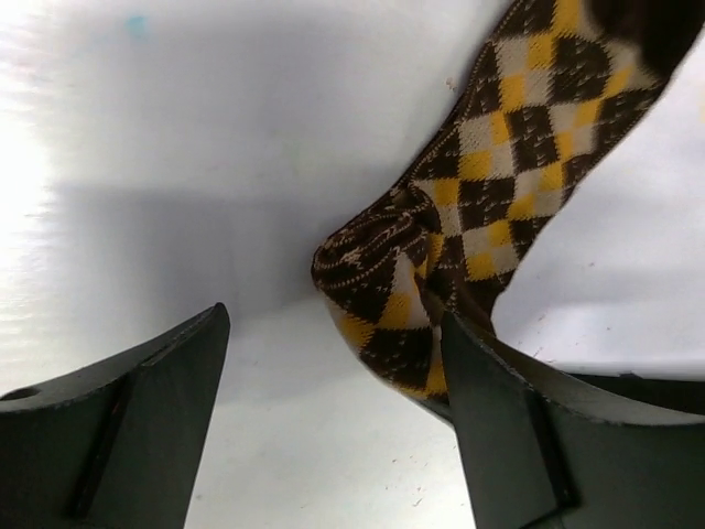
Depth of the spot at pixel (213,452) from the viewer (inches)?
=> 7.5 inches
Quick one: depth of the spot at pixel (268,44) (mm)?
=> 127 millimeters
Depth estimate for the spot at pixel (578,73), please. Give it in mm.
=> 168 millimeters
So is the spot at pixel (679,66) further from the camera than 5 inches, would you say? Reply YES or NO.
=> YES
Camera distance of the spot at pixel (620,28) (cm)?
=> 16.5 centimeters
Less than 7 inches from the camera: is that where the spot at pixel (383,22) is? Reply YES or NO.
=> YES
